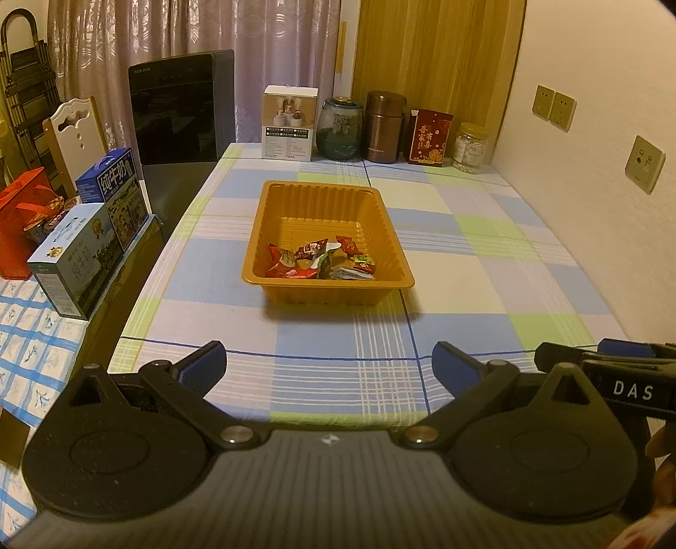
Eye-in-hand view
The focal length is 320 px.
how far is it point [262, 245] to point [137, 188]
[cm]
78.6 centimeters.
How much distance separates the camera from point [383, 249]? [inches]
18.9 inches.
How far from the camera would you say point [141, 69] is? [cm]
73.8 centimeters.
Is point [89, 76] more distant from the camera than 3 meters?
No.
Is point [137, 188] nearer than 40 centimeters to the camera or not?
No.
